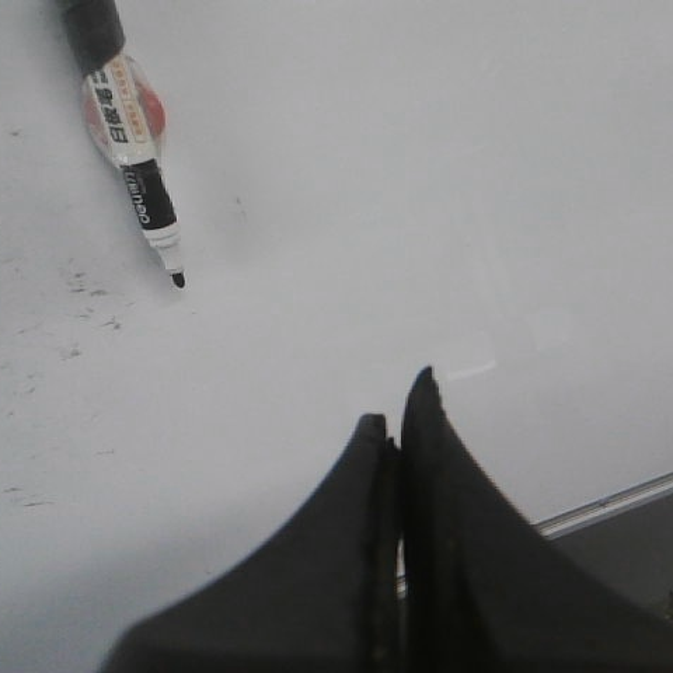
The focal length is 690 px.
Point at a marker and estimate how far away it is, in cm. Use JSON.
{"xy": [122, 111], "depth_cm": 26.6}
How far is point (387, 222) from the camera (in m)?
0.341
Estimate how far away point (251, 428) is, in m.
0.369
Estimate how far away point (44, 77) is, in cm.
27.6
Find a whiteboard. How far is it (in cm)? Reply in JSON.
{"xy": [578, 206], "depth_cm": 36.3}
